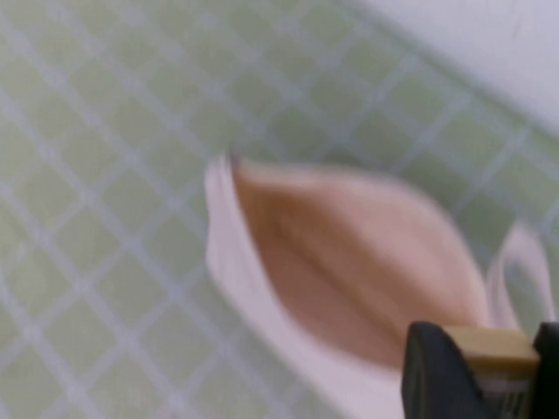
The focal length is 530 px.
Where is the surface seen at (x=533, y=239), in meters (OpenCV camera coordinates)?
(0.168, 0.012, 0.352)

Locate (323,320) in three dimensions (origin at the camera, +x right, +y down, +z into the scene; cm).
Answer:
(2.9, 6.3, 33.6)

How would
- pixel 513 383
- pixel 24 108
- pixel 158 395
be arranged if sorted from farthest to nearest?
pixel 24 108 → pixel 158 395 → pixel 513 383

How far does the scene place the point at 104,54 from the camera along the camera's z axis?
0.427 metres

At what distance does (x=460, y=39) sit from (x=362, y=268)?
0.197m

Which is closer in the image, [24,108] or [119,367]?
[119,367]

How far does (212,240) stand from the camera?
361mm

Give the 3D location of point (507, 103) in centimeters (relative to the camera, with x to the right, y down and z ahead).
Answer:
(16.9, -8.7, 39.4)

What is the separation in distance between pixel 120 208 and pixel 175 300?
0.080 m

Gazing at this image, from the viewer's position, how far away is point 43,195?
1.257 ft

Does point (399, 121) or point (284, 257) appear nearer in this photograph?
point (284, 257)

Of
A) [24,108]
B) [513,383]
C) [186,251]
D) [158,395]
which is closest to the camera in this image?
[513,383]

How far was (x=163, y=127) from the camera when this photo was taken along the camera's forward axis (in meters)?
0.400

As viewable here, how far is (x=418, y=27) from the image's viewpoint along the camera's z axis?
0.423 m

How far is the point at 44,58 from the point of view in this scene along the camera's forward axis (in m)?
0.428

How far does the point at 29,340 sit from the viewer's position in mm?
343

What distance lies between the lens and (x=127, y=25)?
436mm

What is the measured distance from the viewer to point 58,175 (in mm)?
389

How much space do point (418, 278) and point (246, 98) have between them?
0.188m

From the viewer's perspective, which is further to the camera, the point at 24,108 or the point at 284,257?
the point at 24,108

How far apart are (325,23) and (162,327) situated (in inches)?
10.58

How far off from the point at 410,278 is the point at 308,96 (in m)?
0.162
